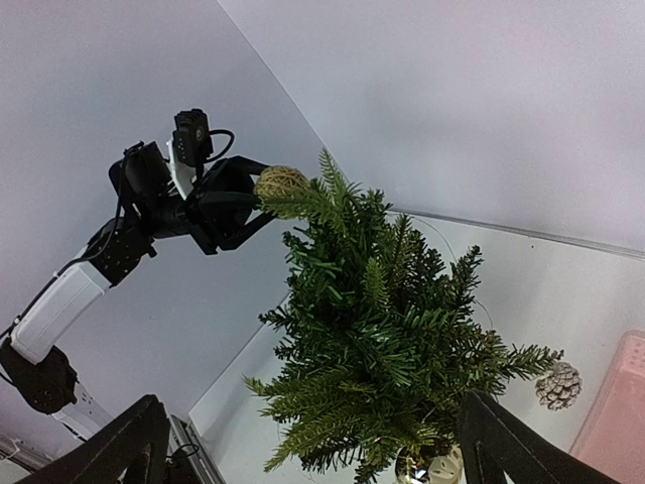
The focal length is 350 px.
Robot self-check: advance 4 centimetres in gripper direction; still short of the frosted pinecone? Return JSON.
Answer: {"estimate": true}
In gripper-forward terms, how far away is the wicker ball at [278, 182] from the tips, in cm? Return JSON.
Answer: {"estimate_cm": 25.4}
L/R offset to the frosted pinecone from the tips, in cm? Return JSON. Count right as positive.
Answer: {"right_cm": 20.1}
The gripper must shift which way to line up with the wicker ball at [278, 182], left or right? Return JSON.
Answer: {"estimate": "left"}
